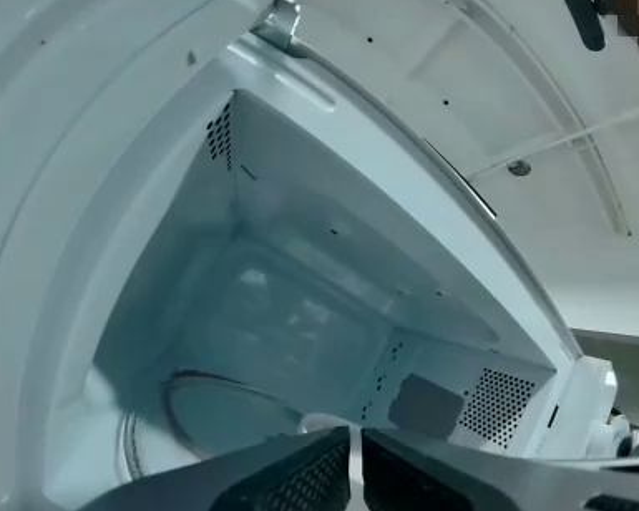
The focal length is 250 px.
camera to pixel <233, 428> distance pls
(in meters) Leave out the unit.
0.179
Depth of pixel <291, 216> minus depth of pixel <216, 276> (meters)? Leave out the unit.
-0.094
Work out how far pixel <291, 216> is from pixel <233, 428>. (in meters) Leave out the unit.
0.191
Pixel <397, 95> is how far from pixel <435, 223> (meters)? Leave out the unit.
3.440
